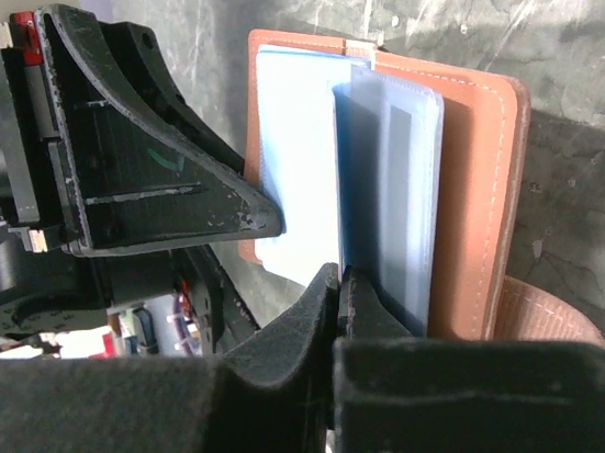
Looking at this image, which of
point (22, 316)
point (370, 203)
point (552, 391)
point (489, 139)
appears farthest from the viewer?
point (22, 316)

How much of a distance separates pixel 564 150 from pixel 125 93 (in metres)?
0.170

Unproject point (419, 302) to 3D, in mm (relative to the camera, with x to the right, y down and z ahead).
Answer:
(27, 17, 106)

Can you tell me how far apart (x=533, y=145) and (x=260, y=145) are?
0.411 feet

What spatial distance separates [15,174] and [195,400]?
20.3cm

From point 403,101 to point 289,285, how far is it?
0.166m

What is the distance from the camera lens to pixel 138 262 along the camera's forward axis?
41.1cm

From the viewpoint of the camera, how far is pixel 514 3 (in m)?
0.102

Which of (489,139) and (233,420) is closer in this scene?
(233,420)

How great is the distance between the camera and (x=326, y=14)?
0.568ft

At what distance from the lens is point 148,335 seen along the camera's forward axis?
2.375 ft

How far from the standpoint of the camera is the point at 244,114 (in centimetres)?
26.4

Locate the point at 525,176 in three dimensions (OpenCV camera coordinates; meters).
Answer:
(0.053, -0.012, 0.108)

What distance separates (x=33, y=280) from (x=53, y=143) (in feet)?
0.643

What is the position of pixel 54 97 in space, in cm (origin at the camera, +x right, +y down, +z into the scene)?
(-9.6, -5.1, 19.8)

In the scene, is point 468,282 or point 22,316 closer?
point 468,282

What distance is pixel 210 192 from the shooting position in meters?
0.208

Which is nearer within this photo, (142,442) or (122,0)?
(142,442)

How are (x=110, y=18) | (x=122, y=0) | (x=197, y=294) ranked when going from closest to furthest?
(x=197, y=294) → (x=122, y=0) → (x=110, y=18)

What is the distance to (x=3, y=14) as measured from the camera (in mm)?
199

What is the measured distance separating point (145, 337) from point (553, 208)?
695mm

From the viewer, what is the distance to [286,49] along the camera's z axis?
177 millimetres

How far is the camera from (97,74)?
19.5 centimetres
